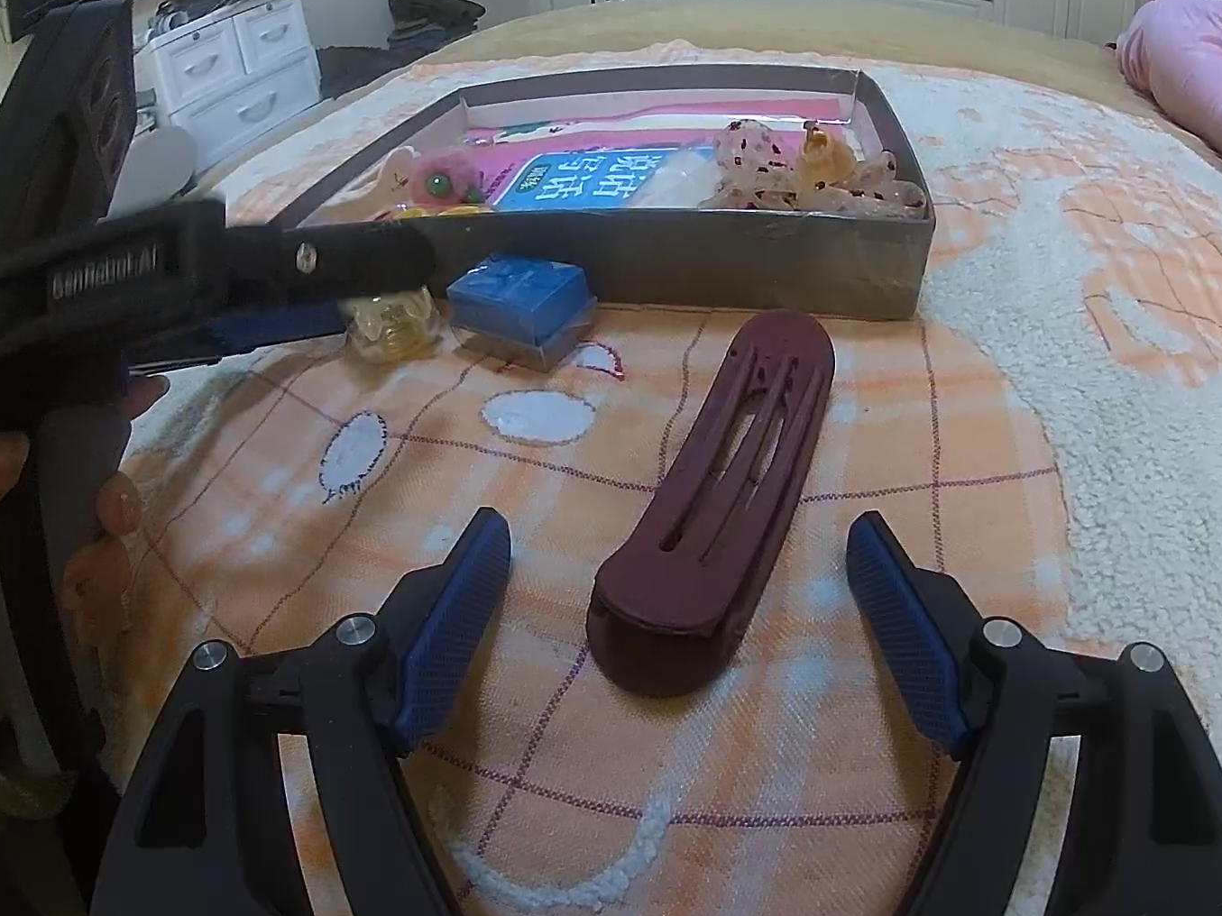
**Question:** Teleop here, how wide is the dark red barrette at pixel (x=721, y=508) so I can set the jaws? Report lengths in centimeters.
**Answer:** The dark red barrette at pixel (x=721, y=508): about 3.2 cm.

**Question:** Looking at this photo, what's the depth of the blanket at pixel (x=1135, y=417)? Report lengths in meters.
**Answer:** The blanket at pixel (x=1135, y=417) sits about 0.131 m away.

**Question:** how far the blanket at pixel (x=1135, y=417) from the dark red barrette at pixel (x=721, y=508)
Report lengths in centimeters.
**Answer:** ~13.7 cm

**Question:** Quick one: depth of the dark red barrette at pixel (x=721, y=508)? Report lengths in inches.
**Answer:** Somewhere near 4.7 in.

